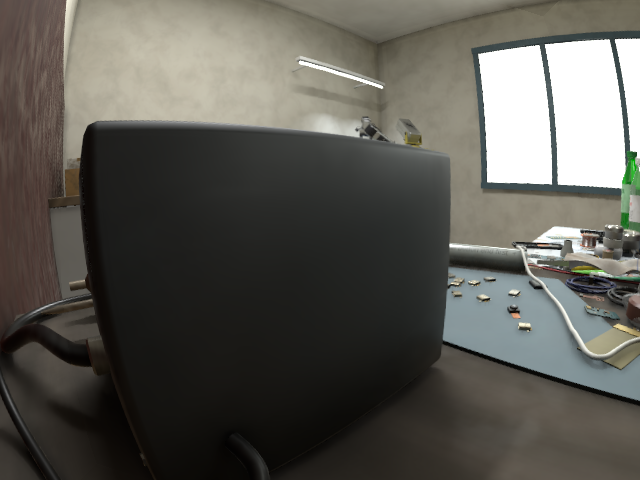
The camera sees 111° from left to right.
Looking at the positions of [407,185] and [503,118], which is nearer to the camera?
[407,185]

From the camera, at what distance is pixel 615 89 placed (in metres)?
1.679

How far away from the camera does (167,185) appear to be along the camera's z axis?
0.065 meters

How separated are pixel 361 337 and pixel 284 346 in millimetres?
34

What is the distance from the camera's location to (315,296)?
0.097m

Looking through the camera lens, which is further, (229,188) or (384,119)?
(384,119)

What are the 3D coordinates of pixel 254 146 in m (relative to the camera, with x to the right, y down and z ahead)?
(-0.016, -0.023, 0.079)

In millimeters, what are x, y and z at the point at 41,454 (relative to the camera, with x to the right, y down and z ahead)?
(-106, 81, 74)

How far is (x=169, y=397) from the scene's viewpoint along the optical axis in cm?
6.8

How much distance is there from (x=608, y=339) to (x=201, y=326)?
0.776 feet

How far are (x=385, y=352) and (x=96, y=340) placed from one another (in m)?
0.125

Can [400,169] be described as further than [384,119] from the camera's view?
No

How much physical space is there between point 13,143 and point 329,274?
0.412 meters

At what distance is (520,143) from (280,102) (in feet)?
6.913

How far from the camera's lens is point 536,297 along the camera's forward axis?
24.9 centimetres

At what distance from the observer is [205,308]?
0.242 feet

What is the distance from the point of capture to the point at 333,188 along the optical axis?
98 millimetres

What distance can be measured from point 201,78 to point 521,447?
8.437 ft

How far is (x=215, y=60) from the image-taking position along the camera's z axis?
216.9cm

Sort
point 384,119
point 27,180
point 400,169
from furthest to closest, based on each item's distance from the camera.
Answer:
point 384,119 → point 27,180 → point 400,169

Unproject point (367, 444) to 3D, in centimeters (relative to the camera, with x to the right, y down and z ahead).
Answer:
(1.9, 8.1, 11.3)

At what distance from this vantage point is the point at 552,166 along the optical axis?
2.215 meters

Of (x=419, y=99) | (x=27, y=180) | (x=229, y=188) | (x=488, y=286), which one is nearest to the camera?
(x=229, y=188)
